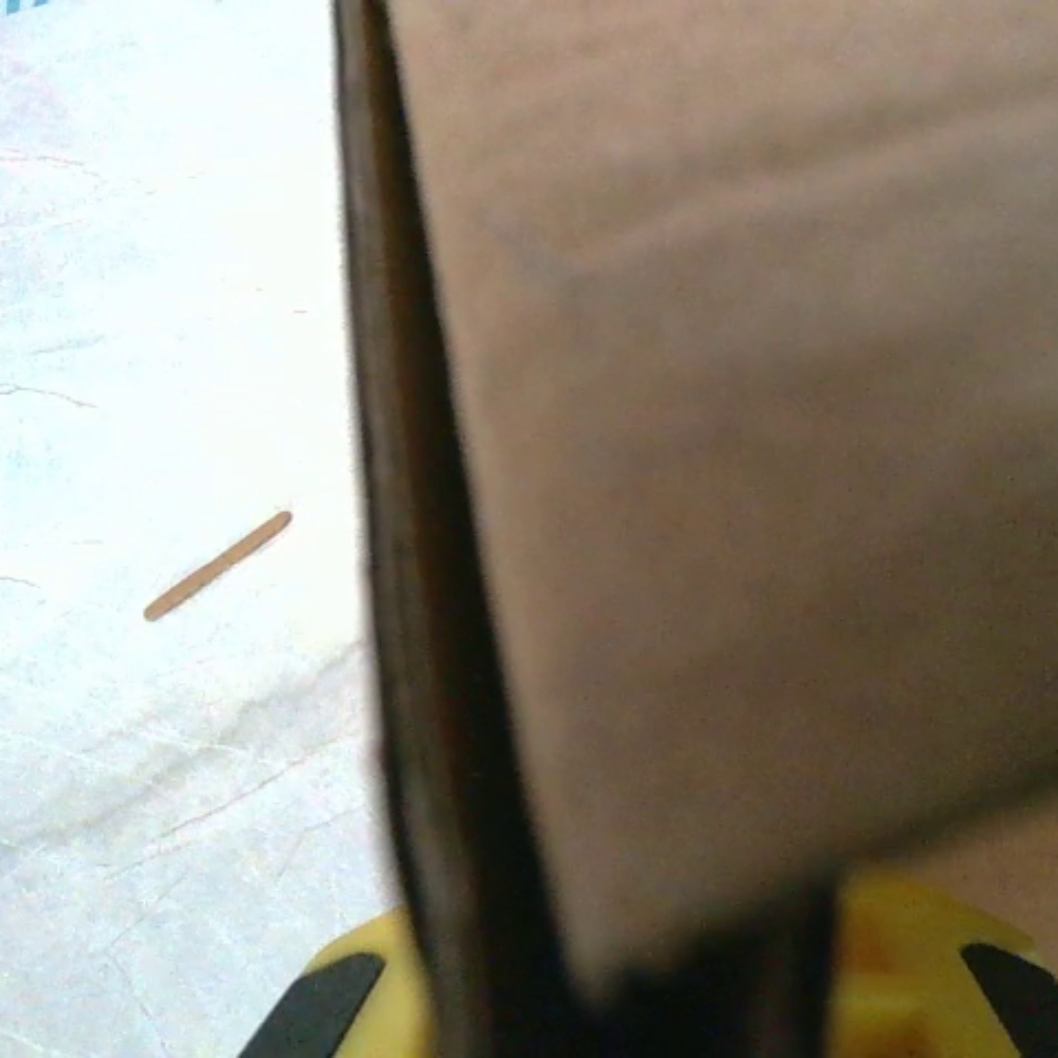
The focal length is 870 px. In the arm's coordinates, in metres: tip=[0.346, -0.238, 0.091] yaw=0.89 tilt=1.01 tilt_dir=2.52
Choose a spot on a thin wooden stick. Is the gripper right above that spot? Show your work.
Thin wooden stick: at (217, 567)
Going straight down, the gripper lands at: (706, 938)
Error right in the image ≈ -0.114 m
Error up in the image ≈ 0.083 m
Image right, in the arm's axes = (cos(yaw), sin(yaw)) = (cos(0.89), sin(0.89)) = (0.629, 0.777)
Image up, in the arm's axes = (-sin(yaw), cos(yaw)) = (-0.777, 0.629)
Move = error right × image right + error up × image up = -0.114 × (0.629, 0.777) + 0.083 × (-0.777, 0.629) = (-0.136, -0.036) m
Goal = tip + move = (0.346, -0.238) + (-0.136, -0.036) = (0.210, -0.274) m
Distance to move = √((-0.136)² + (-0.036)²) = 0.141 m
Lined up (within 0.02 m)? 0.141 ≥ 0.02, so no
